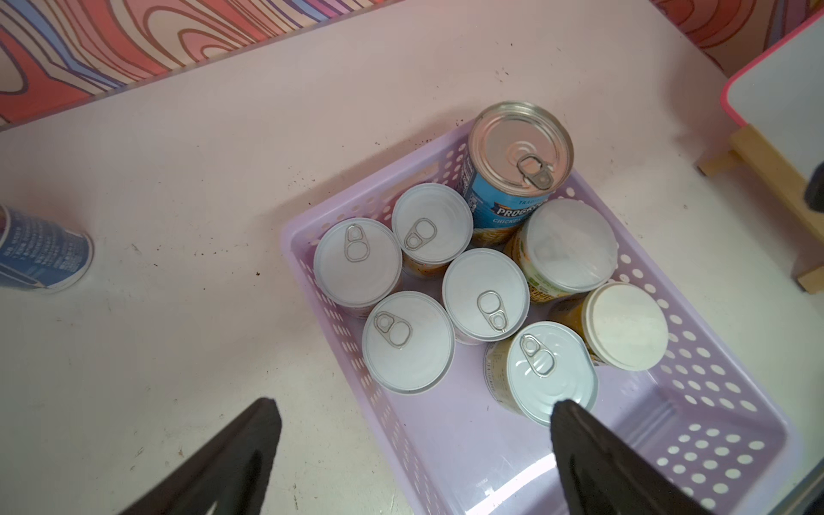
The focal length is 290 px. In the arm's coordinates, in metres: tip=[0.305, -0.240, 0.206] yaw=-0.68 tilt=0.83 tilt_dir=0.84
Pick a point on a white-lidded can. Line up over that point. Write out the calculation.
White-lidded can: at (485, 292)
Where the gripper would land: (403, 390)
Error right in the picture ≈ 0.069 m
Error up in the picture ≈ 0.072 m
Picture right, in the arm's axes = (cos(yaw), sin(yaw)) = (cos(-0.68), sin(-0.68)) = (0.778, -0.629)
Picture up, in the arm's axes = (-sin(yaw), cos(yaw)) = (0.629, 0.778)
Move = error right * picture right + error up * picture up = 0.069 * (0.778, -0.629) + 0.072 * (0.629, 0.778) = (0.099, 0.013) m
Target = tip + move = (0.305, -0.240) + (0.099, 0.013) = (0.404, -0.227) m
Length of the move = sqrt(0.099^2 + 0.013^2) = 0.100 m
Lined up already (within 0.02 m)? 0.100 >= 0.02, so no
